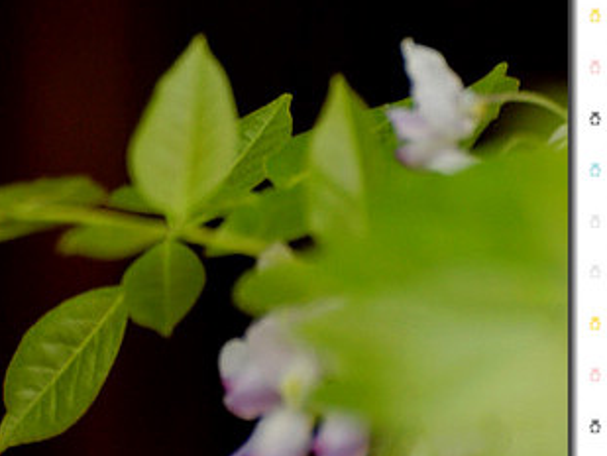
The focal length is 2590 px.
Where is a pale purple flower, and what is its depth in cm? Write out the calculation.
Position in the image: (435, 113)
Edges: (427, 46), (441, 170)
Apparent size = sqrt((441 - 427)**2 + (170 - 46)**2) = 125 px
Actual size ~ 2.0 cm
Distance = focal length * actual size / apparent size = 2590 * 2.0 / 125 = 41.4 cm
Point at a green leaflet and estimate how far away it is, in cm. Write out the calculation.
Position in the image: (187, 134)
Edges: (169, 219), (207, 40)
Apparent size = sqrt((207 - 169)**2 + (219 - 40)**2) = 183 px
Actual size ~ 3.0 cm
Distance = focal length * actual size / apparent size = 2590 * 3.0 / 183 = 42.5 cm
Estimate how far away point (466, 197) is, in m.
0.355
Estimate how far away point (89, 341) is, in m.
0.498
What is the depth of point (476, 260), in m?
0.352
